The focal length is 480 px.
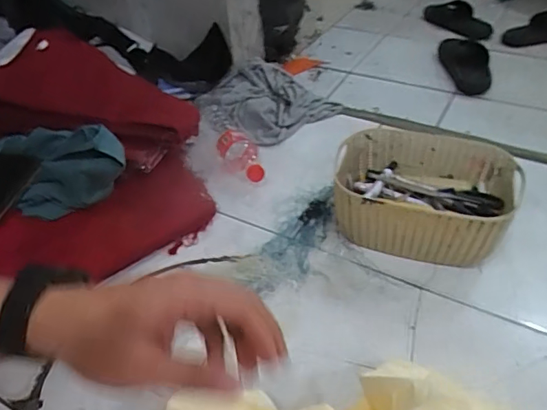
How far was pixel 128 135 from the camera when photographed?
2.330 feet

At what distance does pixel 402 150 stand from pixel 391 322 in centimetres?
29.5

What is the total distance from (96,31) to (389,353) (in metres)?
0.872

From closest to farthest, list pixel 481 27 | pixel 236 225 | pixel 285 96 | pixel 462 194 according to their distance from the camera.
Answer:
pixel 462 194, pixel 236 225, pixel 285 96, pixel 481 27

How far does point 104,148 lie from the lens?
0.615 metres

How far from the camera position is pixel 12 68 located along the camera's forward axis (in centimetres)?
81.4

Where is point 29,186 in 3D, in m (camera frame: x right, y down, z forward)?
(-0.345, -0.026, 0.680)

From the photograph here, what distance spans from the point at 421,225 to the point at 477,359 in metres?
0.178

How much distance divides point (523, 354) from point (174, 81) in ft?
2.782

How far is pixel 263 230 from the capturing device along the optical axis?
776 mm

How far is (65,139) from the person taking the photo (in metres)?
0.692

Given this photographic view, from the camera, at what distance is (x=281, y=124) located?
992 mm

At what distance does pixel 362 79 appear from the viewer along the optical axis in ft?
4.430

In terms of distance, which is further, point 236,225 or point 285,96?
point 285,96

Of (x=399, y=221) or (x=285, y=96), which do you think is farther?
(x=285, y=96)

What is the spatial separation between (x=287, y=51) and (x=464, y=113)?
2.086 ft

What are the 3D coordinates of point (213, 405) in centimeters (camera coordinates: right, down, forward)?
(-4.8, 16.3, 38.9)

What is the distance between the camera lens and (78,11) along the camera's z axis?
101.0 centimetres

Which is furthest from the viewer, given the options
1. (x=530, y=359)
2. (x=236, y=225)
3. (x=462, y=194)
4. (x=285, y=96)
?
(x=285, y=96)

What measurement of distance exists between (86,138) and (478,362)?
22.51 inches

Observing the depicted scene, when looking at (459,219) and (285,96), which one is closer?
(459,219)

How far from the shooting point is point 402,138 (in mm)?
772

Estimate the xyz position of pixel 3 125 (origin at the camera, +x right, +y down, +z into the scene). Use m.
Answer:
(-0.423, -0.125, 0.751)
